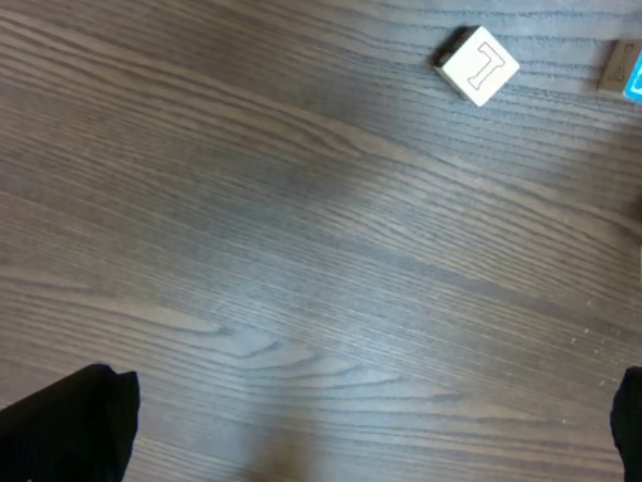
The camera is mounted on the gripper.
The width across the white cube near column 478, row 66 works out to 3.1 cm.
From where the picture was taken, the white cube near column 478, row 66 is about 25.3 cm away.
